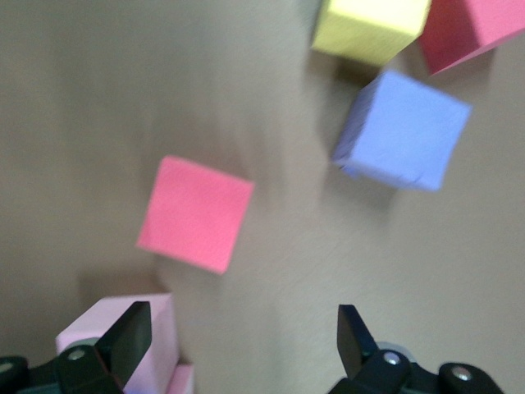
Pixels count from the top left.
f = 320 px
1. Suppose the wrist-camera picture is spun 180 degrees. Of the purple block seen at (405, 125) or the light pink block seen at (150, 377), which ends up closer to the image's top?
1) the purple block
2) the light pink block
2
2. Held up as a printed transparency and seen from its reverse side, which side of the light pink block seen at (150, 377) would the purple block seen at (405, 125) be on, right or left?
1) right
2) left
2
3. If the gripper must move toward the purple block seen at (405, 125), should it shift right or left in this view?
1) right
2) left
1
